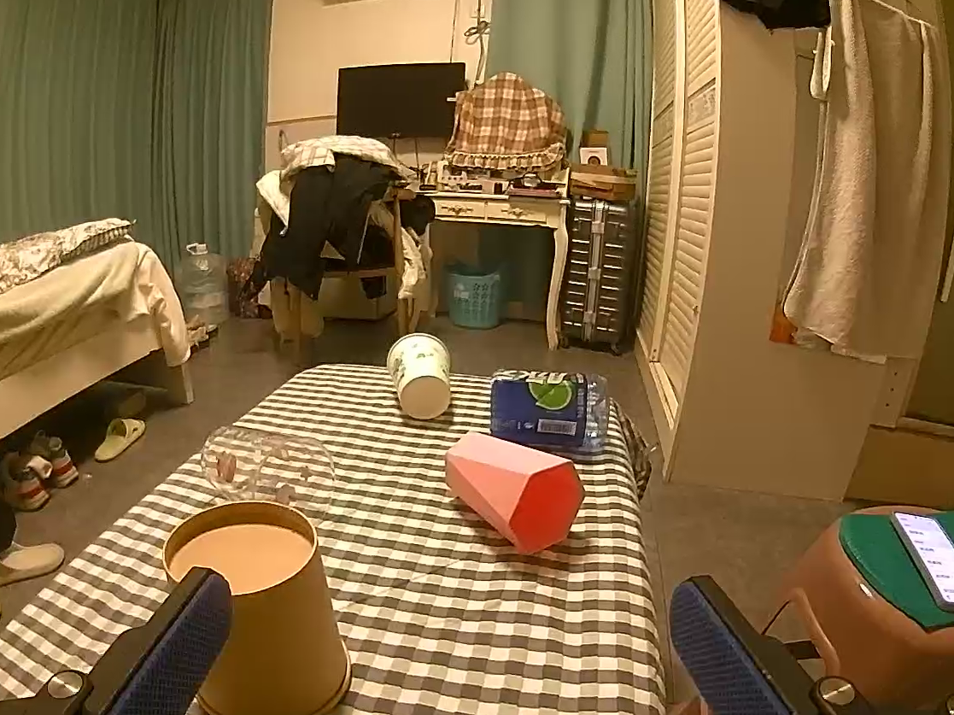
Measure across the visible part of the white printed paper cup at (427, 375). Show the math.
Physical span ≈ 5.8 cm
Edges: (392, 377), (449, 375)
Span in pixels = √((449 - 392)² + (377 - 375)²) = 57 px
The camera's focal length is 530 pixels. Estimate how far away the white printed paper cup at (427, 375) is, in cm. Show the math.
Depth = focal length · physical span / span in pixels = 530 · 5.8 / 57 = 53.9 cm
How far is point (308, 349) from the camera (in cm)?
230.6
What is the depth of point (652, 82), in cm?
214.5
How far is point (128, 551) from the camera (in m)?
0.325
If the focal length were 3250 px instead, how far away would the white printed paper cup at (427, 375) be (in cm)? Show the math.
Depth = focal length · physical span / span in pixels = 3250 · 5.8 / 57 = 330.7 cm
